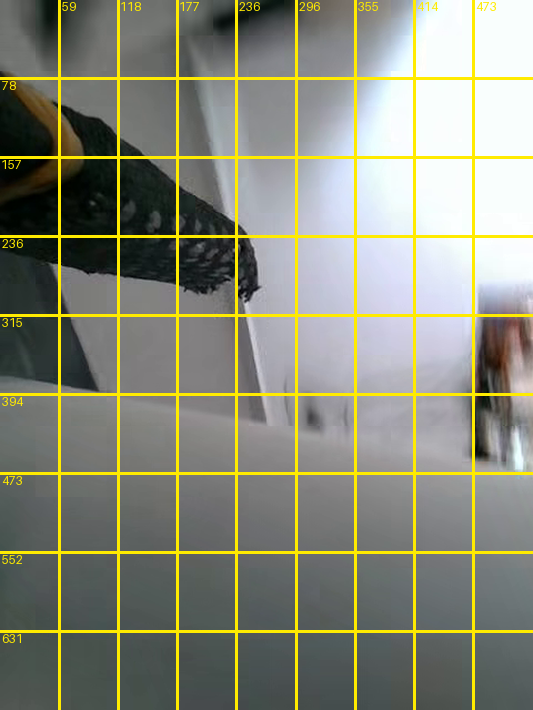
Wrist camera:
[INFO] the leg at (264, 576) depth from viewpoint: 6.7 cm.
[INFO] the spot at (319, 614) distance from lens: 6.4 cm.
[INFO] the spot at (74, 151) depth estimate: 6.2 cm.
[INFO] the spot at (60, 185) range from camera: 6.1 cm.
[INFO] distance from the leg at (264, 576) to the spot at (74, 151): 6.7 cm.
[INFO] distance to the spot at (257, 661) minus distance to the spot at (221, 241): -2.2 cm.
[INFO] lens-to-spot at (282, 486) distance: 7.6 cm.
